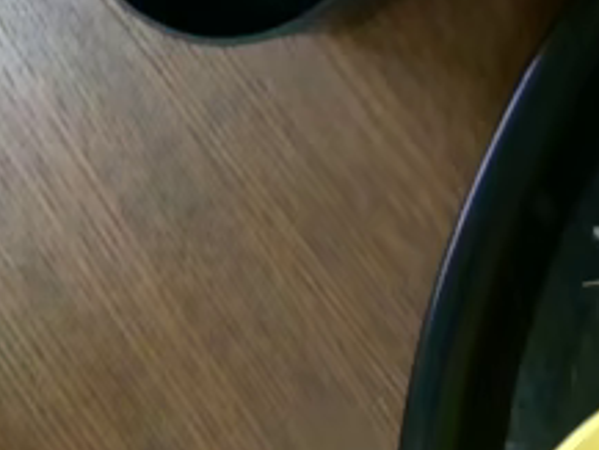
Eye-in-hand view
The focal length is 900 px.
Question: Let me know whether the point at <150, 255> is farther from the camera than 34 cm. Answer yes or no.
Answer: No

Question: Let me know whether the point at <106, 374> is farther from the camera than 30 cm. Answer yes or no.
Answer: No

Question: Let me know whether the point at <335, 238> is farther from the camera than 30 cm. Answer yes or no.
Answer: No

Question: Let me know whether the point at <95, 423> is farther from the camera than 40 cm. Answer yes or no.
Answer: No

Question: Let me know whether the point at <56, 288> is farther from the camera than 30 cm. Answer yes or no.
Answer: No

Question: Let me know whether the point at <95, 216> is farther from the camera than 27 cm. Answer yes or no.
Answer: No

